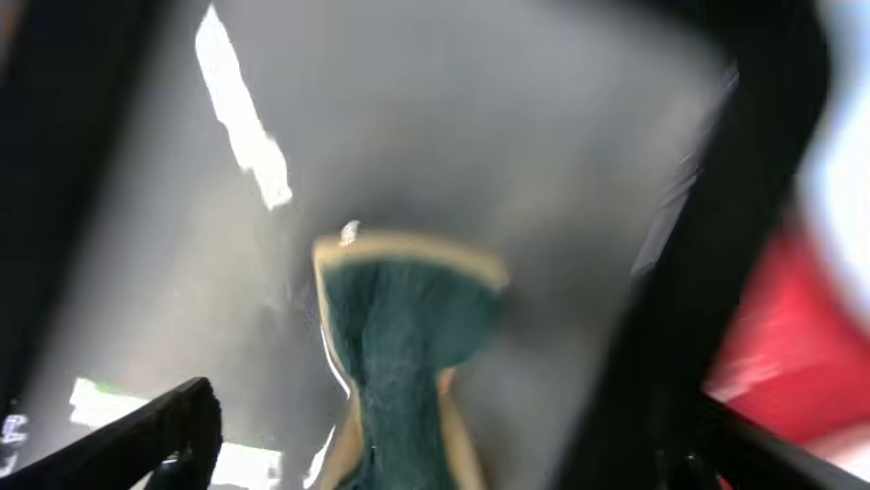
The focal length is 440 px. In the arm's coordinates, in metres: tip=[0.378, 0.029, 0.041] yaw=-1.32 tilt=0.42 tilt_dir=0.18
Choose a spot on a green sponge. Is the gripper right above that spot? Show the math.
Green sponge: pixel (401, 340)
Spot straight below the gripper: (429, 379)
Error right in the picture ≈ -0.007 m
Error up in the picture ≈ 0.010 m
Picture right, in the arm's axes = (cos(yaw), sin(yaw)) = (cos(-1.32), sin(-1.32)) = (0.248, -0.969)
Picture up, in the arm's axes = (-sin(yaw), cos(yaw)) = (0.969, 0.248)
Move = error right × picture right + error up × picture up = -0.007 × (0.248, -0.969) + 0.010 × (0.969, 0.248) = (0.008, 0.009) m
Target = tip + move = (0.378, 0.029) + (0.008, 0.009) = (0.386, 0.038) m
Distance to move = √(0.008² + 0.009²) = 0.012 m
Lined up (within 0.02 m)? 0.012 < 0.02, so yes
